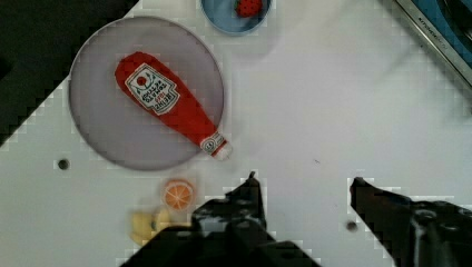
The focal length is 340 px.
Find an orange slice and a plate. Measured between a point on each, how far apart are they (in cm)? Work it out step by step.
Orange slice: pixel (178, 194), depth: about 54.4 cm
Plate: pixel (100, 134), depth: about 53.9 cm
Gap across the image: about 15.4 cm
Depth gap = 54.4 - 53.9 = 0.5 cm
Total distance = sqrt(gap across the image^2 + depth gap^2) = sqrt(15.4^2 + 0.5^2) = 15.4 cm
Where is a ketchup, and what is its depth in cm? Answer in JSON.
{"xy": [169, 105], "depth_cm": 50.5}
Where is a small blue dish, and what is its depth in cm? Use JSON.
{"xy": [223, 19], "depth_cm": 54.4}
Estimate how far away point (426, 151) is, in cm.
54.5
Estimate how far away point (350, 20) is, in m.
0.550
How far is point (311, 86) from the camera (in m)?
0.552
